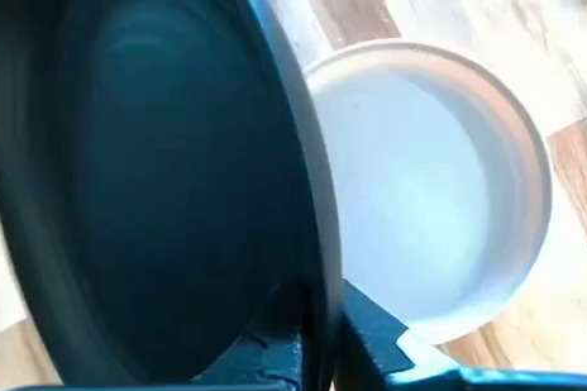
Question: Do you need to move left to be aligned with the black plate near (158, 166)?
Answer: Yes.

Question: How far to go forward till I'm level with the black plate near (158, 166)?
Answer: 3.6 cm.

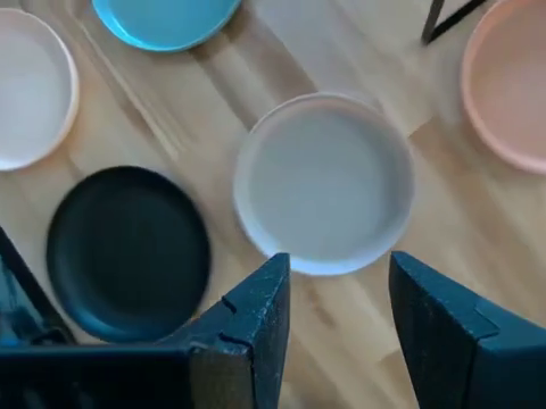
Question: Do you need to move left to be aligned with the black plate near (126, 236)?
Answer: Yes.

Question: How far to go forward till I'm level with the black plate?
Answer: 28.7 cm.

